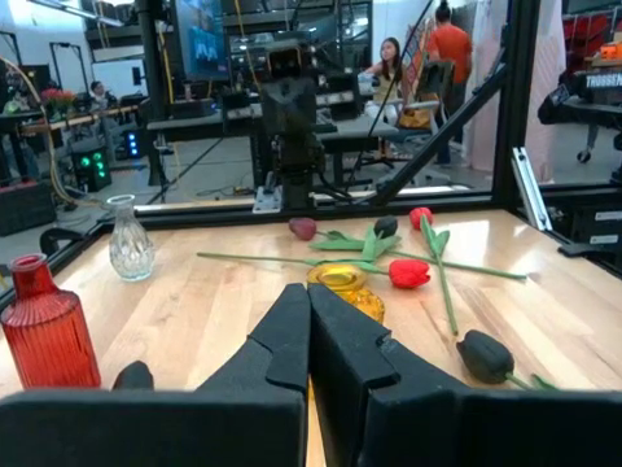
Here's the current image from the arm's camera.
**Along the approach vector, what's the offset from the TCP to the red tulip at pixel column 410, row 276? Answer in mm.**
344 mm

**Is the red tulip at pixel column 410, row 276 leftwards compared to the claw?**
no

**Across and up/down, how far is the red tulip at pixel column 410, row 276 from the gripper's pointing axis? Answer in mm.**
right 153 mm, then down 153 mm

